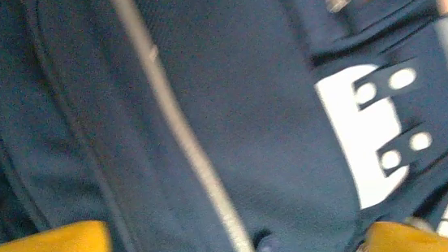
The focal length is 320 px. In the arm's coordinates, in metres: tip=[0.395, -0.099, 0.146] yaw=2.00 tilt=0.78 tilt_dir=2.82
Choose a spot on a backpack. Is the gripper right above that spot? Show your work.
Backpack: pixel (239, 95)
Spot straight below the gripper: (146, 201)
Offset right in the image ≈ 0.058 m
Offset up in the image ≈ 0.058 m
Image right, in the arm's axes = (cos(yaw), sin(yaw)) = (cos(2.00), sin(2.00)) = (-0.416, 0.909)
Image up, in the arm's axes = (-sin(yaw), cos(yaw)) = (-0.909, -0.416)
Move = offset right × image right + offset up × image up = 0.058 × (-0.416, 0.909) + 0.058 × (-0.909, -0.416) = (-0.077, 0.029) m
Goal = tip + move = (0.395, -0.099) + (-0.077, 0.029) = (0.318, -0.070) m
Distance to move = √((-0.077)² + 0.029²) = 0.082 m
Lined up (within 0.02 m)? 0.082 ≥ 0.02, so no
